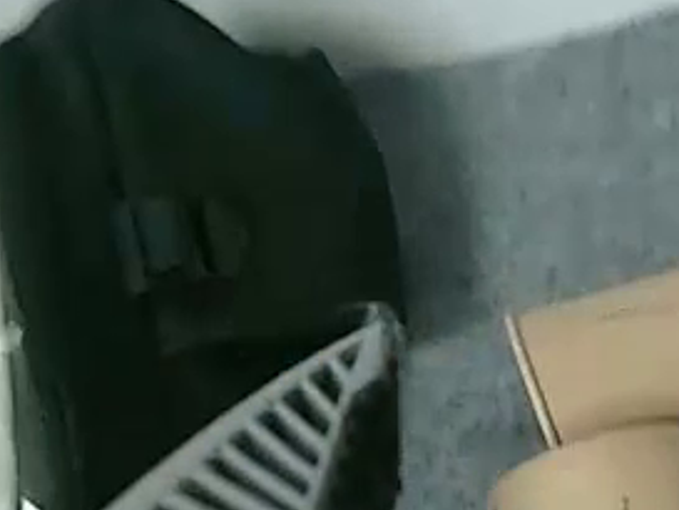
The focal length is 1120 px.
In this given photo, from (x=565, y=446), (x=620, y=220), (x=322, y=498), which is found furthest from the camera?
(x=620, y=220)

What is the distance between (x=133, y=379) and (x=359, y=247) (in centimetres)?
10.0

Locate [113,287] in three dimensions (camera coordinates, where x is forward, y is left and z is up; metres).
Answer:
(0.379, 0.071, -0.010)

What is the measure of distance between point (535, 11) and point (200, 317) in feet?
0.75

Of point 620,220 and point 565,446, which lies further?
point 620,220

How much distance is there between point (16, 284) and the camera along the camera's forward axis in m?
0.37

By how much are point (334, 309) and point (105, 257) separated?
0.08 metres

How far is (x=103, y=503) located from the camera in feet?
1.14

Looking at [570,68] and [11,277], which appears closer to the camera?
[11,277]

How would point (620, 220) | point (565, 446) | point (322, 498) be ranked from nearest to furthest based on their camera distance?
point (322, 498), point (565, 446), point (620, 220)

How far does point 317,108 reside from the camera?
45.8cm

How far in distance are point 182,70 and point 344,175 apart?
7.2 centimetres

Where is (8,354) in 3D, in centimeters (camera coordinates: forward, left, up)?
(36.0, 9.7, -2.9)

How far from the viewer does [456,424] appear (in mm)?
439

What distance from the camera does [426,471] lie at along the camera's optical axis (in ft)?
1.43

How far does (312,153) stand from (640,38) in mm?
169

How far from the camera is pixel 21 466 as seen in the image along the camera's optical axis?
13.63 inches

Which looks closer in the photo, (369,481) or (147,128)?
(369,481)

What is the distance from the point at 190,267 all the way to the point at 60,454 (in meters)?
0.07

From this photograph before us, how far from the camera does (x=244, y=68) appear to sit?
0.44m

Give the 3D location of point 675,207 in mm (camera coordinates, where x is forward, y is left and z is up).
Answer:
(440, -135, 18)

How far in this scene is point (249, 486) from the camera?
10.1 cm

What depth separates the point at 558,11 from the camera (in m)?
0.51
